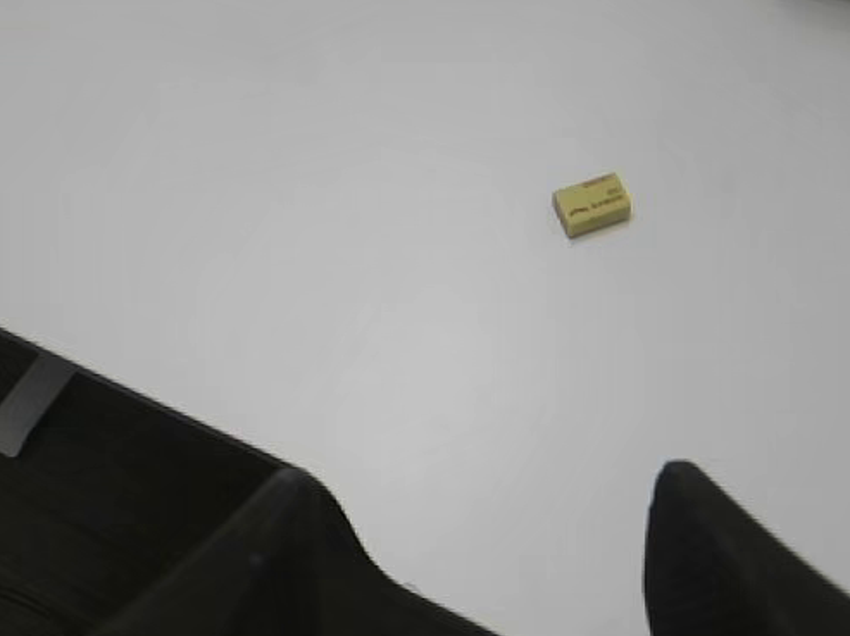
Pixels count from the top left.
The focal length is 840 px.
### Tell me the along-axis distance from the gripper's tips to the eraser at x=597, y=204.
Roughly 11.1 inches ahead of the tips.

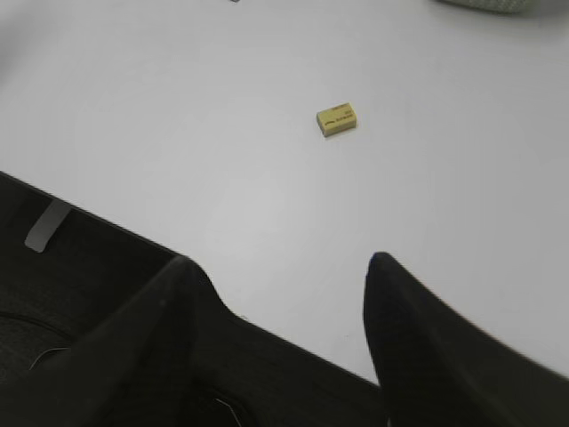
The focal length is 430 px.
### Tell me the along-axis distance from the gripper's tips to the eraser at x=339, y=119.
Roughly 11.0 inches ahead of the tips.

